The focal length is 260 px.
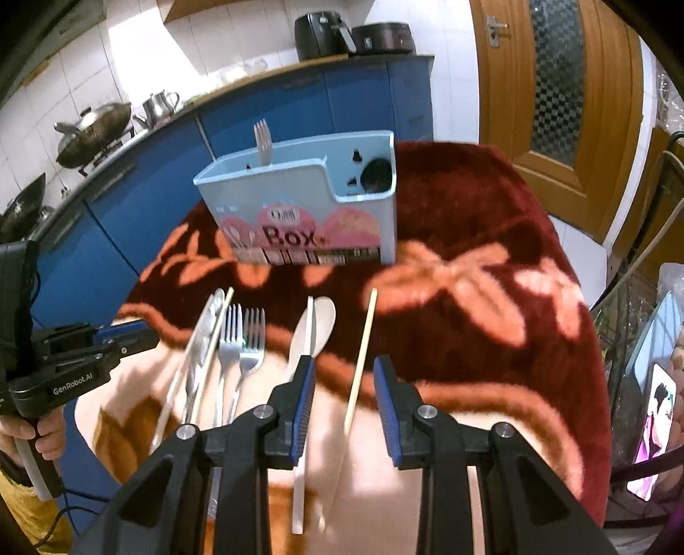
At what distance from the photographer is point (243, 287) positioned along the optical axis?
257 mm

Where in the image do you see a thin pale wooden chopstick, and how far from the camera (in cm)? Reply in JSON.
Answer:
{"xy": [361, 358], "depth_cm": 18.0}

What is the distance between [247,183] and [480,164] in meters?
0.336

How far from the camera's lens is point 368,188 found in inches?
9.32

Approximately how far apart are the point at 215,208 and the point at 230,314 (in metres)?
0.109

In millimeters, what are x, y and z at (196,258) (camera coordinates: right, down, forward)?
(-217, -56, 345)

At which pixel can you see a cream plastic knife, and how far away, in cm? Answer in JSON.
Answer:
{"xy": [299, 337], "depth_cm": 19.8}

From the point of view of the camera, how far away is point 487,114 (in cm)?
94.3

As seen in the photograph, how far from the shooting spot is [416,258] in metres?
0.260

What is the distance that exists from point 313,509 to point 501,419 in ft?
0.439

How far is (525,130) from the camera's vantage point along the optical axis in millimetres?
861

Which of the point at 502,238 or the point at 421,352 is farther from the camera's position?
the point at 502,238

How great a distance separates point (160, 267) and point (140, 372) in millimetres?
172

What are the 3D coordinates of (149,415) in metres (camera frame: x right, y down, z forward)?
(-0.186, 0.114, 0.182)

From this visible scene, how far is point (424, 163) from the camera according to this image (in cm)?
35.9

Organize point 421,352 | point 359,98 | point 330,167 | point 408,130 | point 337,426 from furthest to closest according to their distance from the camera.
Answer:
point 408,130, point 359,98, point 330,167, point 421,352, point 337,426

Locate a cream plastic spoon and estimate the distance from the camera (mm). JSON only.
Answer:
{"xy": [322, 324], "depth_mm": 199}

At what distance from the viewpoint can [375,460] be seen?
139mm

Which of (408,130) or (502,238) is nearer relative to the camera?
(502,238)

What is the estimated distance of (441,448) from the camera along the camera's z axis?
0.200 ft
